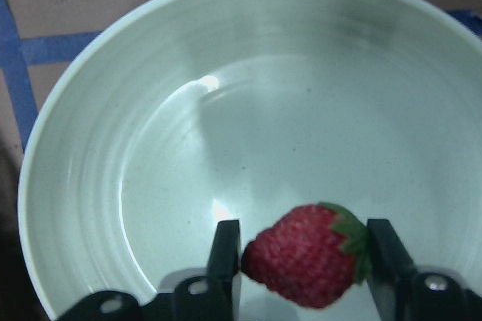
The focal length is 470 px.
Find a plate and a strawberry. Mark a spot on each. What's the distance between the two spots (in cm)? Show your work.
Plate: at (256, 93), depth ≈ 17.4 cm
Strawberry: at (311, 255), depth ≈ 13.4 cm
Gap in the image plane ≈ 5.3 cm
Depth gap = 17.4 − 13.4 = 4.0 cm
Distance = √(gap in the image plane² + depth gap²) = √(5.3² + 4.0²) = 6.6 cm
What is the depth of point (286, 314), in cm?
20.5
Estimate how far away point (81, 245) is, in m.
0.18
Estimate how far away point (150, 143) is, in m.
0.18
